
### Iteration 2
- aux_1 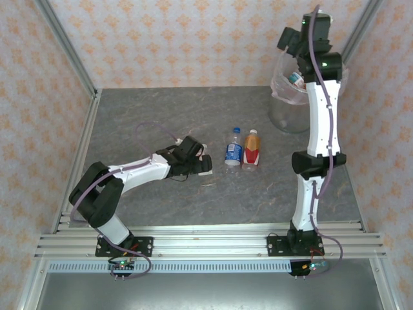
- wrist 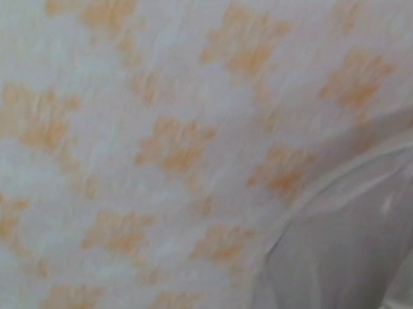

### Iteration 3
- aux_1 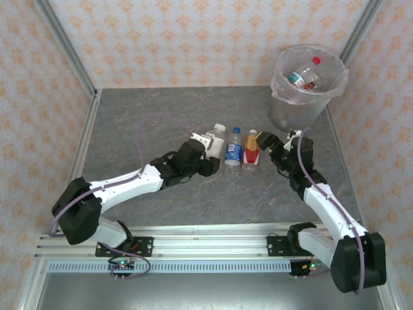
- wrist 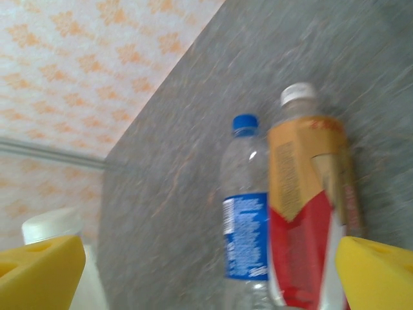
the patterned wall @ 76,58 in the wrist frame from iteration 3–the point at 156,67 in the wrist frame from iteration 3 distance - 0.17 meters
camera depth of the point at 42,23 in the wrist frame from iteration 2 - 0.31 meters
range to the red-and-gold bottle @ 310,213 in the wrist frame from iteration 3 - 0.17 meters
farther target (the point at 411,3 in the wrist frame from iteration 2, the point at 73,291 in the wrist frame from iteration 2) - the point at 73,291 in the wrist frame from iteration 2
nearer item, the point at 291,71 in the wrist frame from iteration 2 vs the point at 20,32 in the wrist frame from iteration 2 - the point at 20,32 in the wrist frame from iteration 2
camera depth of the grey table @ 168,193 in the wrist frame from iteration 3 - 0.47 meters
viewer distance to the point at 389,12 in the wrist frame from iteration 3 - 0.22 meters
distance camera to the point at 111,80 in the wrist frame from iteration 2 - 0.34 meters
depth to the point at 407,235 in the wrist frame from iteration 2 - 0.36 meters
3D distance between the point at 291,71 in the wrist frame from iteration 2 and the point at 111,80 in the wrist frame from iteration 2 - 0.12 meters
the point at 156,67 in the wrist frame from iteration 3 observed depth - 0.59 meters
